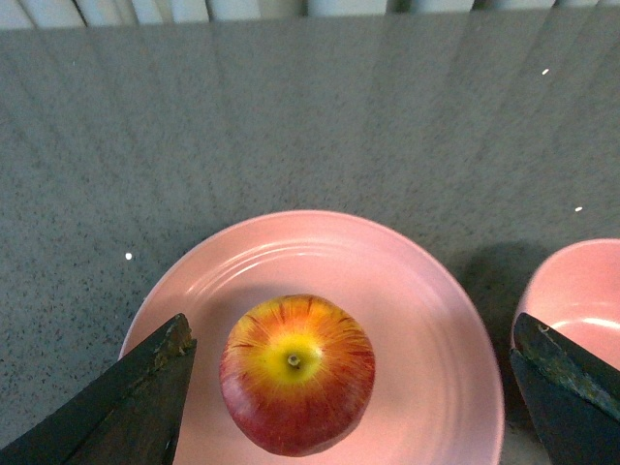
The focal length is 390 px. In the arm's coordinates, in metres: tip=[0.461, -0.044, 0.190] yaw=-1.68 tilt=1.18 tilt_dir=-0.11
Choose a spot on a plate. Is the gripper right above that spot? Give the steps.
Plate: at (426, 319)
Going straight down, the gripper lands at: (325, 395)
Offset right in the picture ≈ 0.066 m
Offset up in the picture ≈ 0.061 m
Picture right, in the arm's axes = (cos(yaw), sin(yaw)) = (cos(-1.68), sin(-1.68)) = (-0.109, -0.994)
Picture up, in the arm's axes = (-sin(yaw), cos(yaw)) = (0.994, -0.109)
Move = offset right × picture right + offset up × picture up = 0.066 × (-0.109, -0.994) + 0.061 × (0.994, -0.109) = (0.053, -0.072) m
Goal = tip + move = (0.461, -0.044) + (0.053, -0.072) = (0.514, -0.116) m
Distance to move = √(0.053² + (-0.072)²) = 0.089 m
Lined up (within 0.02 m)? 0.089 ≥ 0.02, so no
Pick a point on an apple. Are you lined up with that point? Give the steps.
Apple: at (295, 373)
Going straight down, the gripper lands at: (325, 395)
Offset right in the picture ≈ -0.012 m
Offset up in the picture ≈ 0.009 m
Picture right, in the arm's axes = (cos(yaw), sin(yaw)) = (cos(-1.68), sin(-1.68)) = (-0.109, -0.994)
Picture up, in the arm's axes = (-sin(yaw), cos(yaw)) = (0.994, -0.109)
Move = offset right × picture right + offset up × picture up = -0.012 × (-0.109, -0.994) + 0.009 × (0.994, -0.109) = (0.010, 0.011) m
Goal = tip + move = (0.461, -0.044) + (0.010, 0.011) = (0.471, -0.033) m
Distance to move = √(0.010² + 0.011²) = 0.015 m
Lined up (within 0.02 m)? 0.015 < 0.02, so yes
